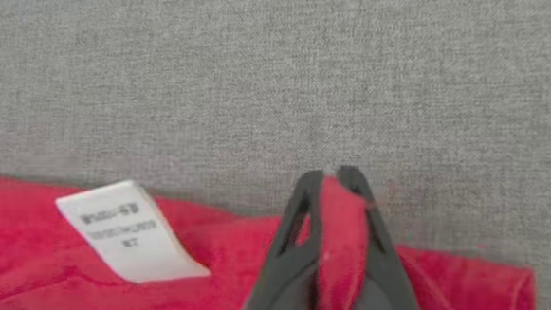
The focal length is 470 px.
**Question:** How far off is pixel (164, 1) from whoever took this picture, in millimetres?
**Answer:** 179 millimetres

**Question:** How far off is pixel (114, 118) from whoever took this picture, in millimetres?
**Answer:** 181 millimetres

**Question:** How far off is pixel (190, 74) from whoever took this picture, in millimetres?
**Answer:** 169 millimetres

**Question:** How far off is pixel (487, 173) from whoever took this picture, in millimetres?
**Answer:** 124 millimetres

**Question:** How far off is pixel (362, 111) from whoever took this picture, in millimetres?
**Answer:** 140 millimetres

**Question:** How far off is pixel (150, 143) from whoever took this picture, in millimetres?
**Answer:** 172 millimetres

